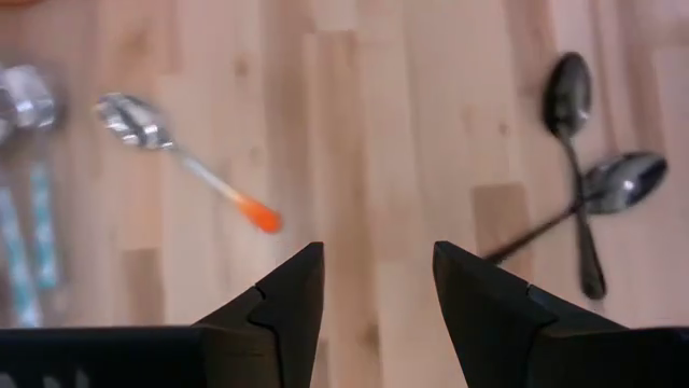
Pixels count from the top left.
Tallying items from right to left across the image, does the dark spoon seen at (626, 178) get tallied before the handle seen at (25, 296)? Answer: yes
If the picture were rotated 90 degrees clockwise, would the handle seen at (25, 296) appear above or below the dark spoon seen at (626, 178)? Answer: above
